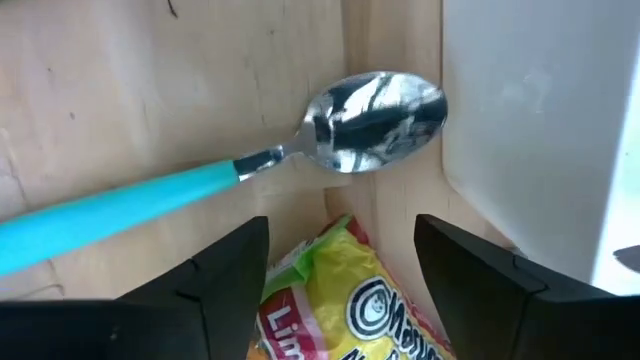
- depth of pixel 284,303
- 4.4 inches.
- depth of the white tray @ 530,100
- 3.5 inches.
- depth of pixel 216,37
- 4.7 inches.
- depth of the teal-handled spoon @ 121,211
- 4.8 inches.
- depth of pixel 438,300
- 4.0 inches.
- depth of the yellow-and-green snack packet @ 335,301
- 4.4 inches.
